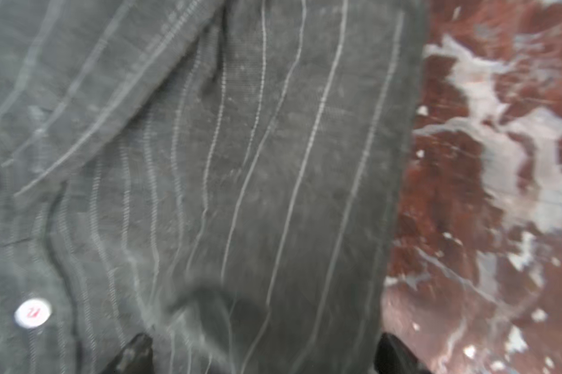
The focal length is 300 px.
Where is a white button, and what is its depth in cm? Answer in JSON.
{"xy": [34, 311], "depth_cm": 12.7}
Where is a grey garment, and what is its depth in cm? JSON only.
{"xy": [180, 98], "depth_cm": 9.8}
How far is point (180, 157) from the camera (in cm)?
10.7
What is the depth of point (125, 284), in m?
0.123
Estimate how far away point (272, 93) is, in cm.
9.0
